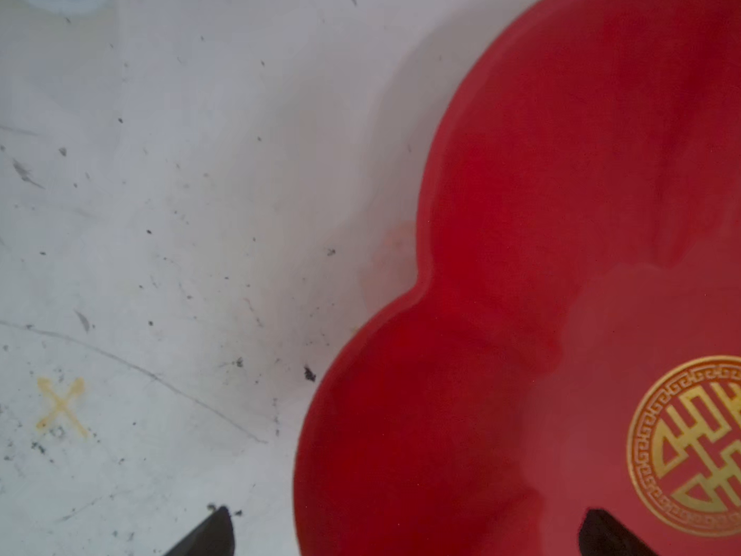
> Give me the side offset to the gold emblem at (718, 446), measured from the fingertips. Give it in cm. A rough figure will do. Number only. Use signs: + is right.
+11
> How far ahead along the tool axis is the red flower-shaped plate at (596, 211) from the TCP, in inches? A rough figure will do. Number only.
2
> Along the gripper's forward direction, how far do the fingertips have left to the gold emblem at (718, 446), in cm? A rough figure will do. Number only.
3
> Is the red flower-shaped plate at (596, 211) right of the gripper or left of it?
right
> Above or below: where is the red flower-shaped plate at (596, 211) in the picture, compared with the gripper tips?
above
